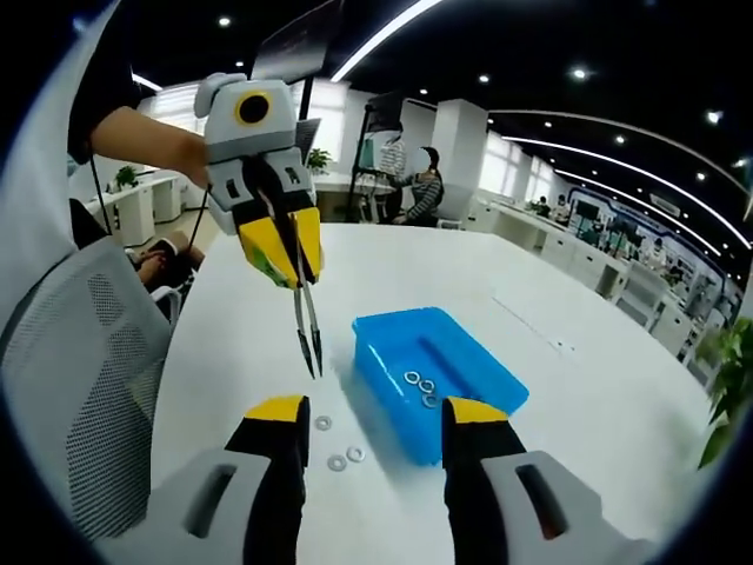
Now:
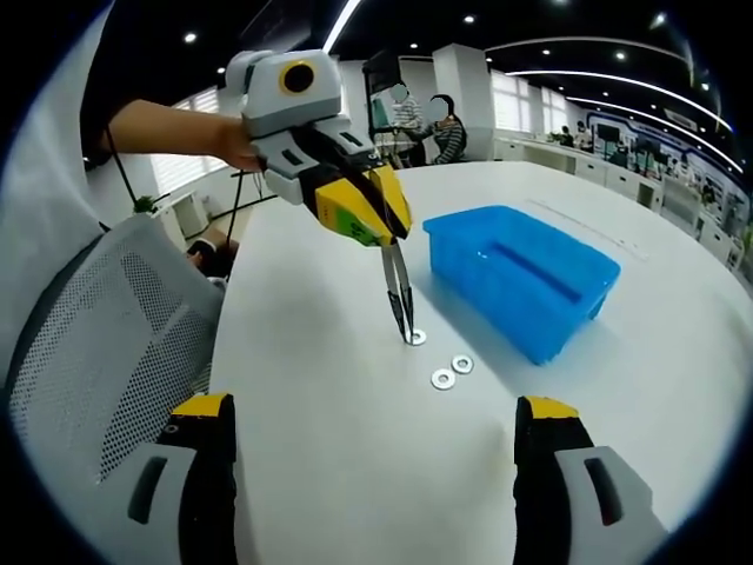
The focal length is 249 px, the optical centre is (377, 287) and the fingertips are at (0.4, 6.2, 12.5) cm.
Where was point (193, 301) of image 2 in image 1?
[138, 319]
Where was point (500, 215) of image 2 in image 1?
[431, 318]
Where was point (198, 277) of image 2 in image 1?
[146, 296]
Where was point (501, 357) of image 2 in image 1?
[391, 453]
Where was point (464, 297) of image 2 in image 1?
[374, 392]
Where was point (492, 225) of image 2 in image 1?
[421, 325]
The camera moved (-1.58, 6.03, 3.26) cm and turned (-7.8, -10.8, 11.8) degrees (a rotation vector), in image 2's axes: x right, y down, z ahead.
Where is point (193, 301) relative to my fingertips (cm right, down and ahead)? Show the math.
Match in image 1: (138, 319)
Lens distortion: too large to triangulate
Estimated depth ≈ 23.7 cm
Right of the camera ≈ -21.9 cm
Down from the camera ≈ 1.7 cm
From the fingertips = (right, down, depth) − fingertips = (-21.9, 1.7, 23.7) − (0.4, 6.2, 12.5) = (-22.3, -4.5, 11.2) cm
Between the fingers? no
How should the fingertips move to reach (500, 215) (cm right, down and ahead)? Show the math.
Match in image 1: (431, 318)
Lens distortion: too large to triangulate
Estimated depth ≈ 26.2 cm
Right of the camera ≈ 14.6 cm
Down from the camera ≈ -8.5 cm
From the fingertips = (right, down, depth) − fingertips = (14.6, -8.5, 26.2) − (0.4, 6.2, 12.5) = (14.2, -14.7, 13.7) cm
Between the fingers? no
